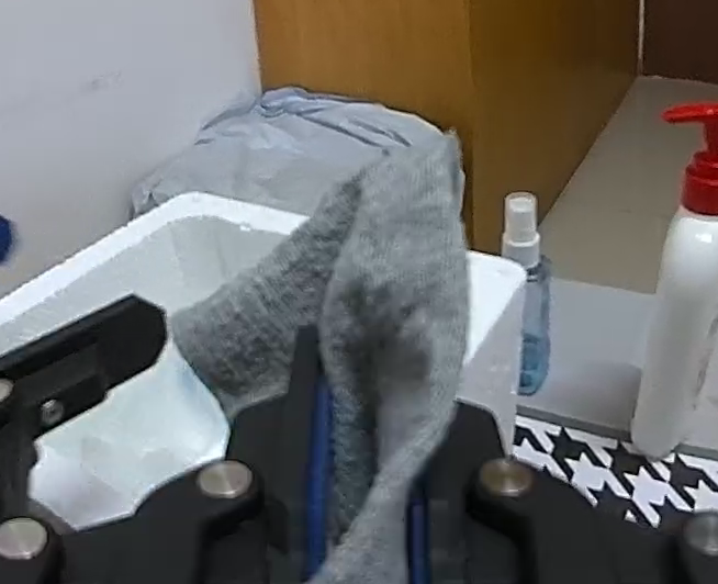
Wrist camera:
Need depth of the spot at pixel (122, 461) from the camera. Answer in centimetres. approximately 31.1 centimetres
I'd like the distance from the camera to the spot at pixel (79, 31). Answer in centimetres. approximately 117.9 centimetres
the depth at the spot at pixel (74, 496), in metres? approximately 0.167 metres
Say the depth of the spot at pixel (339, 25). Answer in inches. approximately 59.1 inches
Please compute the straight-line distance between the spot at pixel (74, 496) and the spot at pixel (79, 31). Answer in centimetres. approximately 125.2 centimetres
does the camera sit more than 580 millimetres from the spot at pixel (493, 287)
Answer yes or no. no
